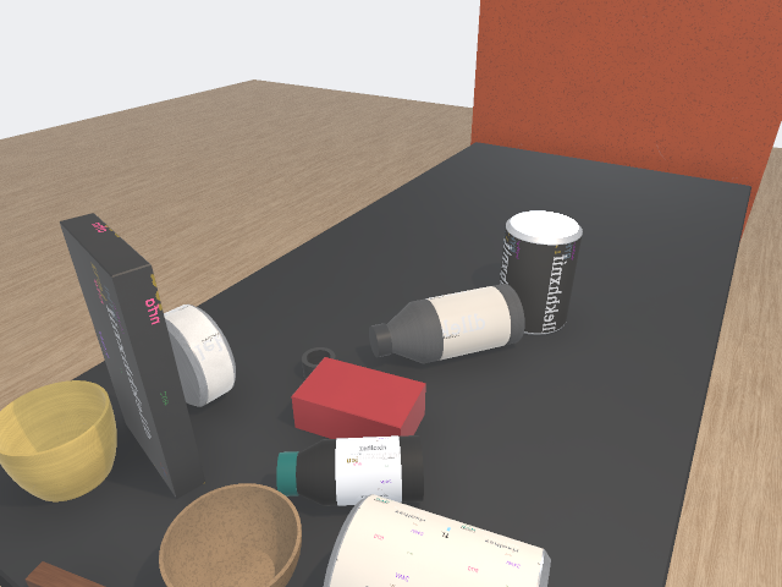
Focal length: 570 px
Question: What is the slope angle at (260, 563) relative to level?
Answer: roughly 0 deg

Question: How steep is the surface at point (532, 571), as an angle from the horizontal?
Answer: roughly 6 deg

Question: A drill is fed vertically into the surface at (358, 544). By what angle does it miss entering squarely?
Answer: roughly 20 deg

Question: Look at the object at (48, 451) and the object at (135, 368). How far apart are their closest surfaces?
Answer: roughly 1.0 cm

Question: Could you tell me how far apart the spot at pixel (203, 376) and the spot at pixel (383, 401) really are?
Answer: roughly 14.5 cm

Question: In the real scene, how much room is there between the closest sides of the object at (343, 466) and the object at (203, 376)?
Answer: roughly 9.3 cm

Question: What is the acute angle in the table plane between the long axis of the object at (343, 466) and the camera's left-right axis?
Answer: roughly 3 deg

